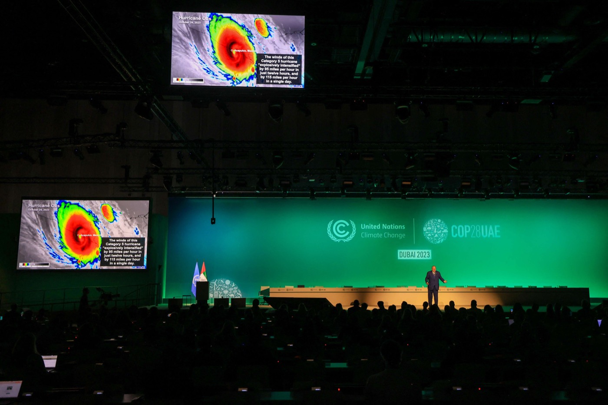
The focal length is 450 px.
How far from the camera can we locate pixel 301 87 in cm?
768

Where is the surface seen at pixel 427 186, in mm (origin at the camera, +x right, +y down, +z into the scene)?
(5238, -665, 19109)

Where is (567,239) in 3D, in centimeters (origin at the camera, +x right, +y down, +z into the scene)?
(1182, 165, 2012)

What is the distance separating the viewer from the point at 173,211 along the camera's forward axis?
19703 millimetres

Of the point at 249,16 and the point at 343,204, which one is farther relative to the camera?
the point at 343,204

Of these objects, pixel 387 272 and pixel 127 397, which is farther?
pixel 387 272

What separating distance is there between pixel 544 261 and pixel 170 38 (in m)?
18.7

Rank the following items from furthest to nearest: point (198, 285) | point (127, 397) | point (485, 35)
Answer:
point (198, 285)
point (485, 35)
point (127, 397)

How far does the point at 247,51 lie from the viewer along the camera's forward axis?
7.54 metres

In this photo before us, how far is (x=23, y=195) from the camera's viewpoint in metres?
17.4

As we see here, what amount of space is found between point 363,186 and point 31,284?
13346mm

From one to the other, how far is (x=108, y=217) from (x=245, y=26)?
1150 cm

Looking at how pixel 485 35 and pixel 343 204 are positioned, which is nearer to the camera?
pixel 485 35

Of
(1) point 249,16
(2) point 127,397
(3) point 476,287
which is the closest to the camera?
(2) point 127,397

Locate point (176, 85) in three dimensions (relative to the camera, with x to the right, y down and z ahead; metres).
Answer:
(-2.11, -1.93, 7.44)

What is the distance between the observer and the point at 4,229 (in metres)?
17.0

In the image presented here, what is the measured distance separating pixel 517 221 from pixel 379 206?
6.23 metres

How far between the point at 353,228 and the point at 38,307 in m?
12.7

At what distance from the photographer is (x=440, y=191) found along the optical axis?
1906 cm

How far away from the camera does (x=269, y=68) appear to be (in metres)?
7.57

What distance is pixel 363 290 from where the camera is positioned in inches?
660

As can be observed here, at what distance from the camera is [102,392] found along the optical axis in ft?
13.0

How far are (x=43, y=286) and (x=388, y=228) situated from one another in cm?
1395
